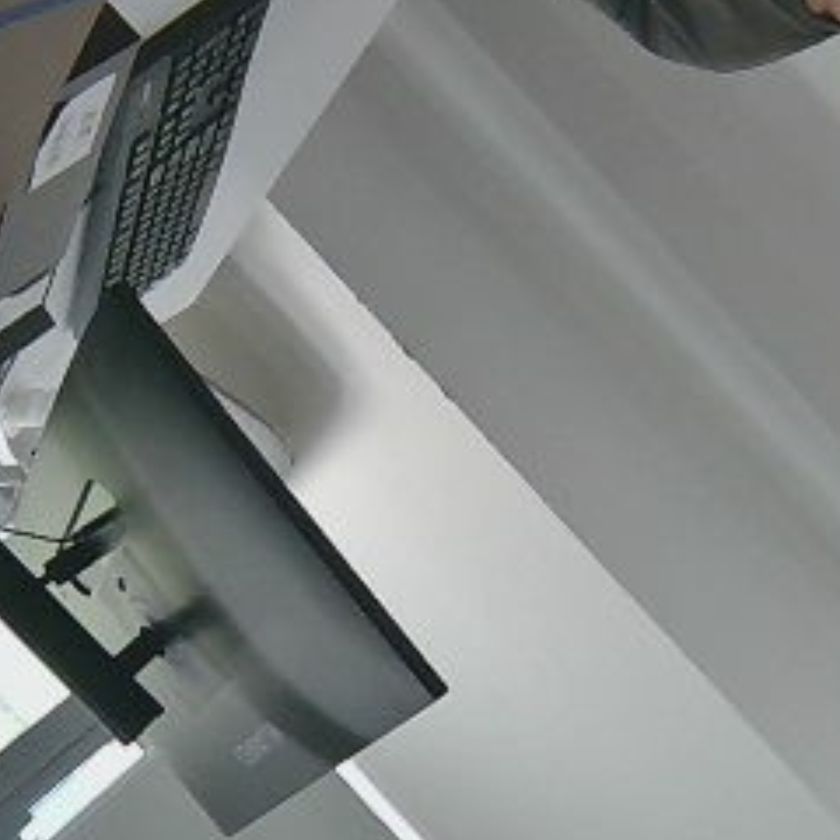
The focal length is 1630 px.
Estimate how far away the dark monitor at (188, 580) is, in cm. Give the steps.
Actual size ≈ 31.1 cm
Edge pixels: (52, 409), (335, 765)
Size in pixels = √((335 - 52)² + (765 - 409)²) = 455 px
Depth = focal length · actual size / size in pixels = 1630 · 31.1 / 455 = 111.4 cm
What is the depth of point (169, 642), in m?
1.197
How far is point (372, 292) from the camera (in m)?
2.353
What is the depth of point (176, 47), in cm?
109.2
